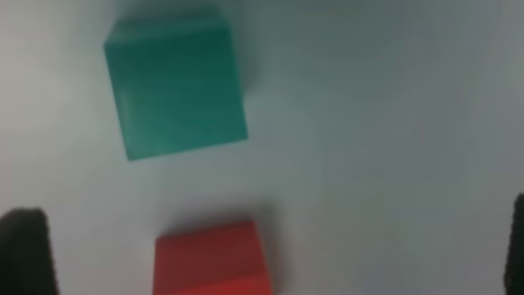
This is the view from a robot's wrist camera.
How far forward, along the gripper's axis, is the teal cube @ x=173, y=76 from the tips of the jaws in inches? Roughly is fine.
Answer:
3
How far forward, along the gripper's axis, is the red block @ x=211, y=277 from the tips of the jaws in inches? Roughly is fine.
Answer:
3
Report the horizontal and vertical correction that brings the gripper in line with the red block @ x=211, y=277. Measure in inches. Roughly is fine. Positive means left and up.
Answer:
[1, -3]
which way to nudge the arm for the teal cube @ x=173, y=76, left or right
Answer:
left
